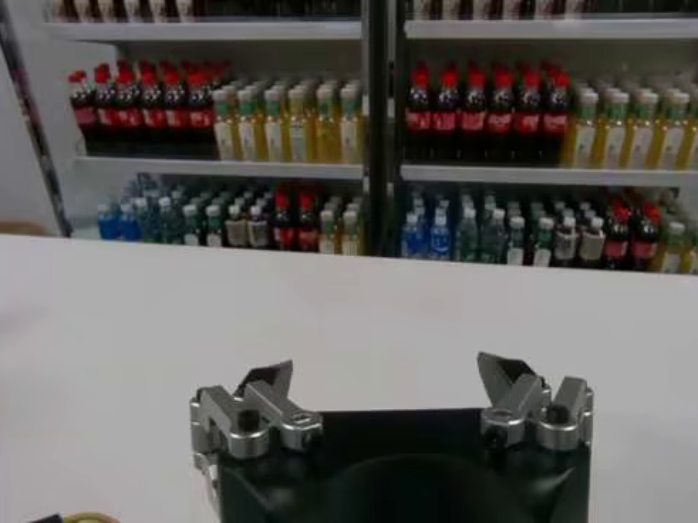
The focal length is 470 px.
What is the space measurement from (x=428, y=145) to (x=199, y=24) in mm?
672

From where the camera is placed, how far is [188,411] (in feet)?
1.315

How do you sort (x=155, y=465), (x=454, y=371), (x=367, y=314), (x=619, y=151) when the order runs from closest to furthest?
(x=155, y=465)
(x=454, y=371)
(x=367, y=314)
(x=619, y=151)

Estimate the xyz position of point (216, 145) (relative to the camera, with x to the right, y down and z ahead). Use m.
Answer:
(-0.384, -0.338, 1.403)

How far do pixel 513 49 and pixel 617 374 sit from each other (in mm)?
1219

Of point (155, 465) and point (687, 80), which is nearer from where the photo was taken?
point (155, 465)

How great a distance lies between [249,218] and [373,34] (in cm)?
64.4

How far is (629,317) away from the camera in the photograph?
0.490 meters

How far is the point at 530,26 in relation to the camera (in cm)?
110.2

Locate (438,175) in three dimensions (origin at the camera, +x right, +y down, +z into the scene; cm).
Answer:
(24.4, -23.2, 126.7)

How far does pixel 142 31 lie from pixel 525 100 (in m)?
1.015

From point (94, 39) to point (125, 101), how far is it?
16.7cm

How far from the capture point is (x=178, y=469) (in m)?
0.350

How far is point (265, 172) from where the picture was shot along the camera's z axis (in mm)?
1362

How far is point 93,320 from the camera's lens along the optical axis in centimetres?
52.3

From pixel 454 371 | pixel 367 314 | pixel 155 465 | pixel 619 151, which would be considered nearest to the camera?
pixel 155 465

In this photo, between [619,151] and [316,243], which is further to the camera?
[316,243]

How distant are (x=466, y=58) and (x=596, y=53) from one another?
395mm

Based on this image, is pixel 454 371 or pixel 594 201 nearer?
pixel 454 371

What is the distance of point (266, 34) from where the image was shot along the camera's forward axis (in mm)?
1225

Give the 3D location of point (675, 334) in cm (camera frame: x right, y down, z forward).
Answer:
(33.5, 7.5, 46.0)

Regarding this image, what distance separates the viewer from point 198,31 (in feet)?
4.090

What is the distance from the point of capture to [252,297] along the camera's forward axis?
1.810 ft
